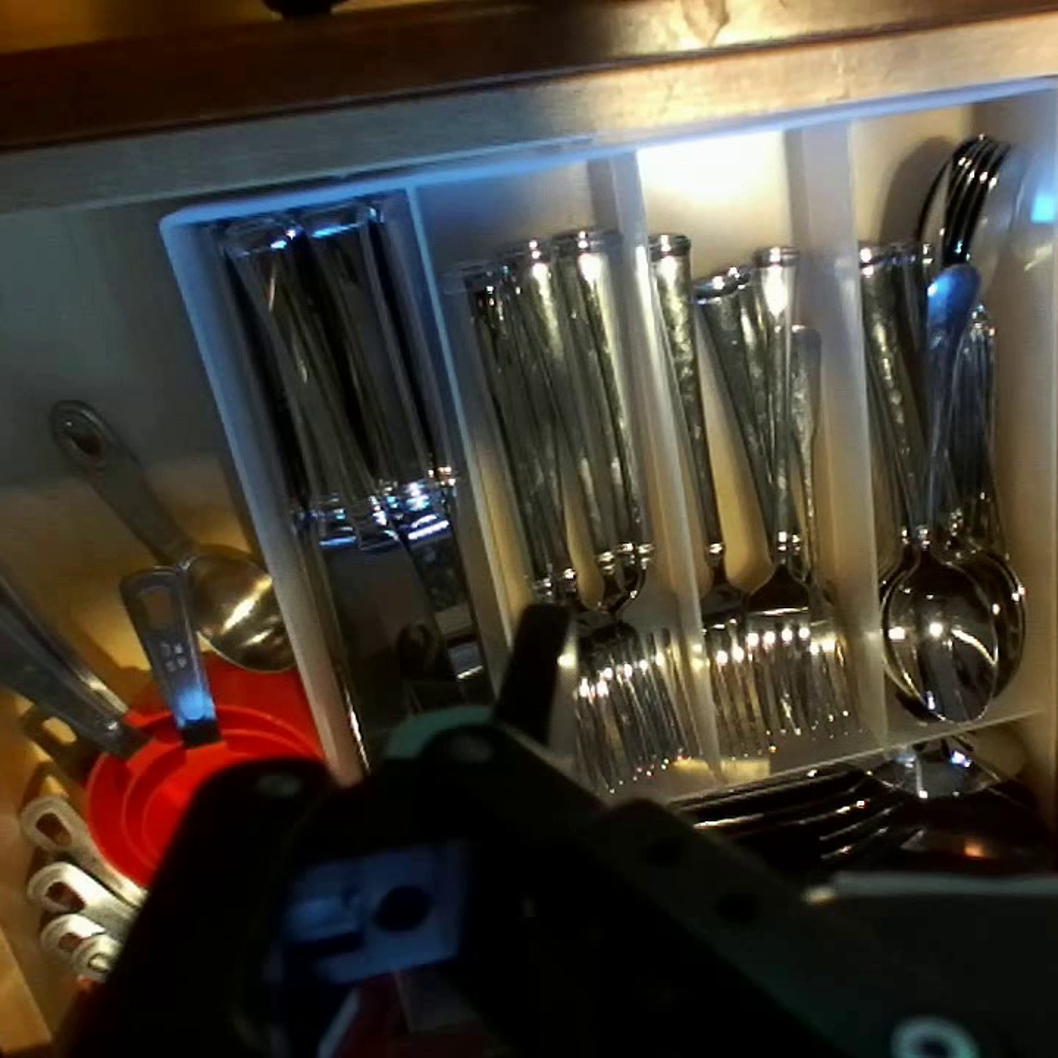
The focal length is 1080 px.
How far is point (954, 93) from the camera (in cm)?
33.6
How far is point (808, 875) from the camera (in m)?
0.441
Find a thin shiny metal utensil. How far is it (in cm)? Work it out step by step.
Pixel: (231, 585)
Edge pixels: (78, 401), (285, 669)
Size in pixels = sqrt((285 - 78)**2 + (669 - 401)**2) = 339 px
Real size ~ 11.6 cm
Depth = focal length * real size / size in pixels = 1080 * 11.6 / 339 = 37.0 cm
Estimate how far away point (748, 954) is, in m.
0.079
